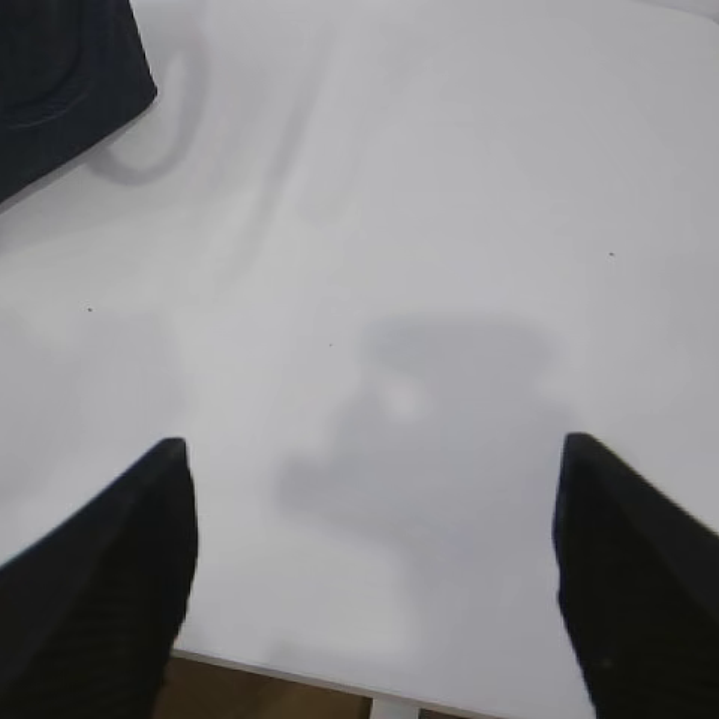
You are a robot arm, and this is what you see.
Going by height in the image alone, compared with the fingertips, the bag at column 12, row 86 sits higher.
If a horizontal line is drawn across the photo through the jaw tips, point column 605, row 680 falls below it.
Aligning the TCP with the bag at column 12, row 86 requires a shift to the left.
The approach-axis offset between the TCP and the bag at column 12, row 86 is 10.5 inches.
